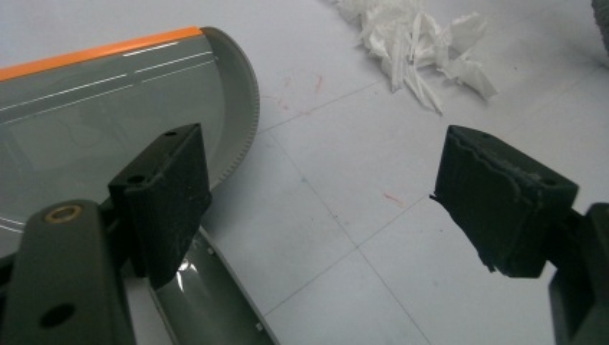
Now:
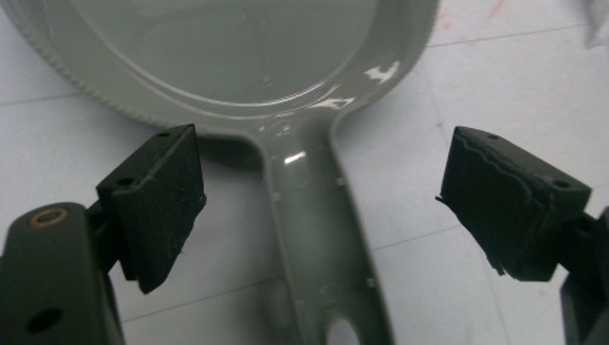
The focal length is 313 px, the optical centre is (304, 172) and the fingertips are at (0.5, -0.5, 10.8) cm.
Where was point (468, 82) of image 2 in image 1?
[316, 141]
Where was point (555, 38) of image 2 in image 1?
[367, 92]
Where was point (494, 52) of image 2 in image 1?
[328, 114]
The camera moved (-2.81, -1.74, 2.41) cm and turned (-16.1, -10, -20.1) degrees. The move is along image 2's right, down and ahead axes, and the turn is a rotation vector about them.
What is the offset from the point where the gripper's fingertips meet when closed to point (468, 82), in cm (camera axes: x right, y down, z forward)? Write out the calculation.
Match in image 1: (316, 141)
Lens distortion: small
Corrected for the turn = (316, 141) rotated by (16.1, 10, 20.1) degrees = (401, 64)
Disparity in x = 401 − 468 = -67 px
Pixels from centre = 401 − 304 = 97 px
Depth = (focal length × move right − pixels from centre × move ahead) / disparity = (313 × (-2.81) − 97 × 2.41) / (-67) = (-879.53 − 233.77) / (-67) = -1113.3 / (-67) = 16.6 cm
Right of the camera = (x − centre x) × depth / focal length = (468 − 304) × 16.6 / 313 = 8.7 cm
Down from the camera = (y − centre y) × depth / focal length = (82 − 172) × 16.6 / 313 = -4.8 cm
Offset = (right, down, depth) − fingertips = (8.7, -4.8, 16.6) − (0.5, -0.5, 10.8) = (8.2, -4.3, 5.8) cm
Between the fingers? no
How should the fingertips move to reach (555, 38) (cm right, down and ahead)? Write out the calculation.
Match in image 1: (367, 92)
Lens distortion: small
Corrected for the turn = (367, 92) rotated by (16.1, 10, 20.1) degrees = (483, 25)
Disparity in x = 483 − 555 = -72 px
Pixels from centre = 483 − 304 = 179 px
Depth = (focal length × move right − pixels from centre × move ahead) / disparity = (313 × (-2.81) − 179 × 2.41) / (-72) = (-879.53 − 431.39) / (-72) = -1310.92 / (-72) = 18.2 cm
Right of the camera ≈ 14.7 cm
Down from the camera ≈ -7.9 cm
Offset = (right, down, depth) − fingertips = (14.7, -7.9, 18.2) − (0.5, -0.5, 10.8) = (14.2, -7.4, 7.4) cm
Between the fingers? no
